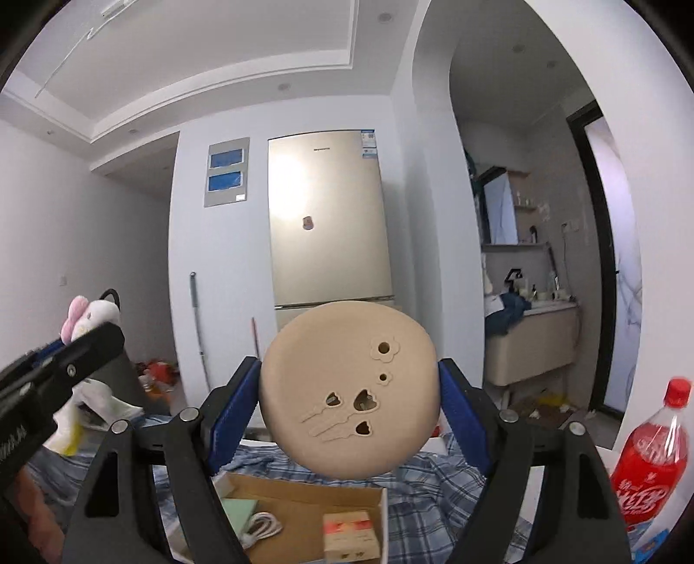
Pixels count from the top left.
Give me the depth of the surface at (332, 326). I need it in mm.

Approximately 116 mm.

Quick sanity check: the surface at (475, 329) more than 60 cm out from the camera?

Yep.

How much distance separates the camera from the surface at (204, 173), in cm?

Approximately 161.7 cm.

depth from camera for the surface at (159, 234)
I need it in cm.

Approximately 289.6 cm.

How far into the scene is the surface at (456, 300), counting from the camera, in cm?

Approximately 124.1 cm.

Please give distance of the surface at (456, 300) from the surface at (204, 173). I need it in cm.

Approximately 185.6 cm.

